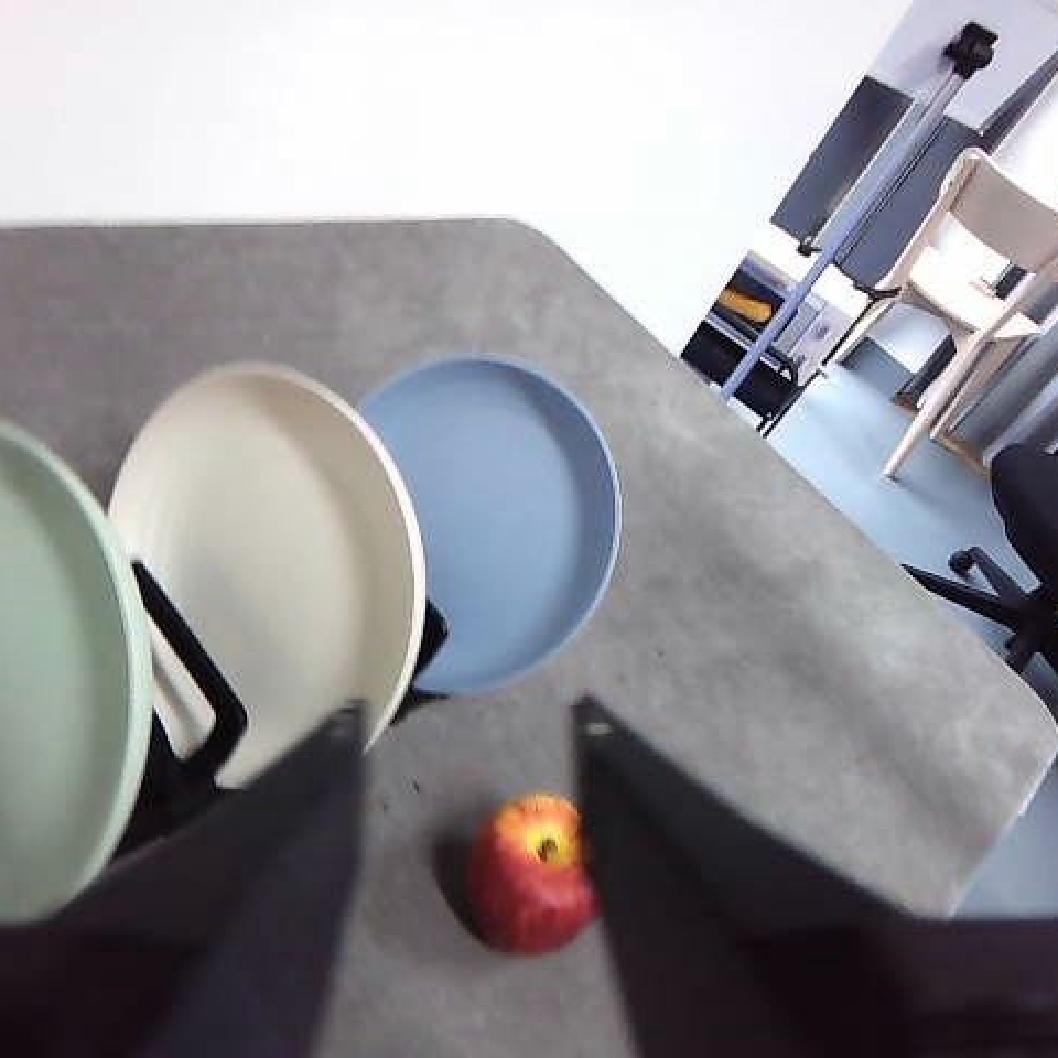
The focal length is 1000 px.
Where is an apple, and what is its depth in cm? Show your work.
Location: (530, 873)
Opposite edges: (508, 800), (538, 953)
Size in pixels = sqrt((538 - 508)^2 + (953 - 800)^2) = 156 px
True size ≈ 7.5 cm
Distance from the camera = focal length * true size / size in pixels = 1000 * 7.5 / 156 = 48.1 cm
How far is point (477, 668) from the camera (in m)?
0.575
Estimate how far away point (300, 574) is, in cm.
49.1
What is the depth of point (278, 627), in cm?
49.7
